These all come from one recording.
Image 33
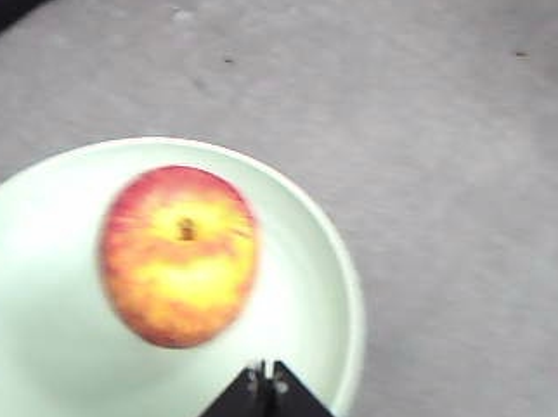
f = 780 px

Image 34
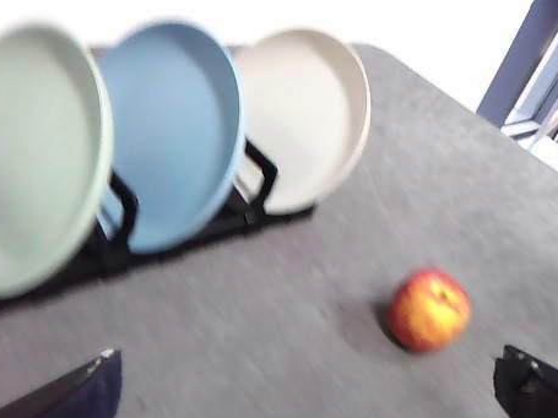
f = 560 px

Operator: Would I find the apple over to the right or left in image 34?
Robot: Right.
